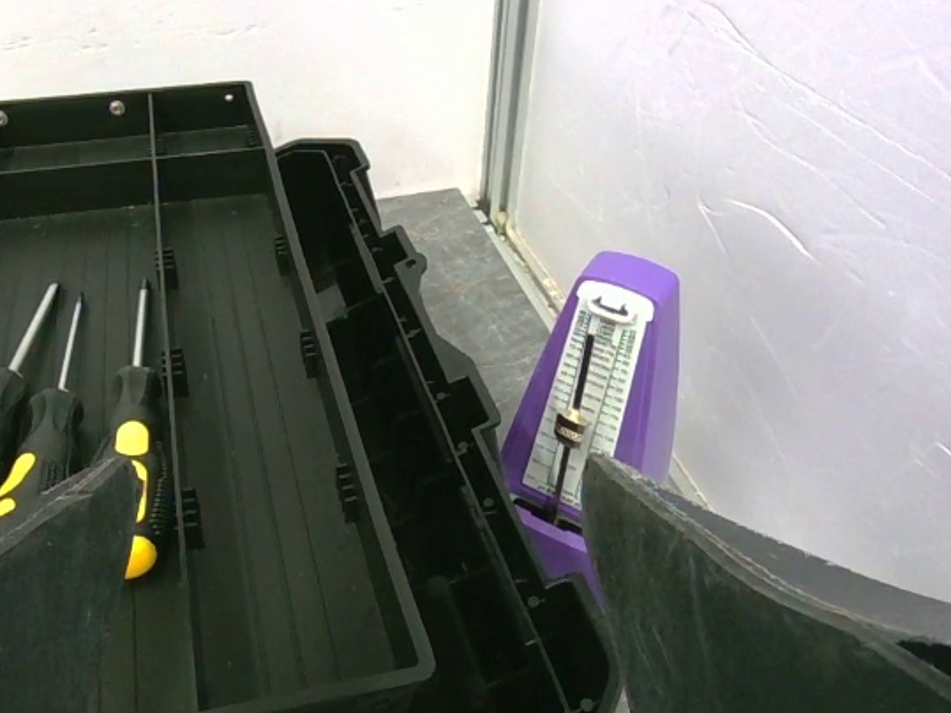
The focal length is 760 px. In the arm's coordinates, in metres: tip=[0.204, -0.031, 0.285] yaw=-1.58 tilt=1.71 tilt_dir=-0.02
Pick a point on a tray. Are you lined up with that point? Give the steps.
Tray: at (96, 345)
Spot straight below the gripper: (373, 678)
Gap right in the image ≈ -0.108 m
Gap up in the image ≈ 0.136 m
Image right, in the arm's axes = (cos(yaw), sin(yaw)) = (cos(-1.58), sin(-1.58)) = (-0.009, -1.000)
Image up, in the arm's axes = (-sin(yaw), cos(yaw)) = (1.000, -0.009)
Move = gap right × image right + gap up × image up = -0.108 × (-0.009, -1.000) + 0.136 × (1.000, -0.009) = (0.137, 0.107) m
Goal = tip + move = (0.204, -0.031) + (0.137, 0.107) = (0.341, 0.076) m
Distance to move = √(0.137² + 0.107²) = 0.174 m
Lined up (within 0.02 m)? 0.174 ≥ 0.02, so no
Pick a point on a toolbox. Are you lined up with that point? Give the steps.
Toolbox: at (457, 472)
Spot straight below the gripper: (373, 678)
Gap right in the image ≈ 0.033 m
Gap up in the image ≈ 0.098 m
Image right, in the arm's axes = (cos(yaw), sin(yaw)) = (cos(-1.58), sin(-1.58)) = (-0.009, -1.000)
Image up, in the arm's axes = (-sin(yaw), cos(yaw)) = (1.000, -0.009)
Move = gap right × image right + gap up × image up = 0.033 × (-0.009, -1.000) + 0.098 × (1.000, -0.009) = (0.098, -0.034) m
Goal = tip + move = (0.204, -0.031) + (0.098, -0.034) = (0.302, -0.065) m
Distance to move = √(0.098² + (-0.034)²) = 0.104 m
Lined up (within 0.02 m)? 0.104 ≥ 0.02, so no
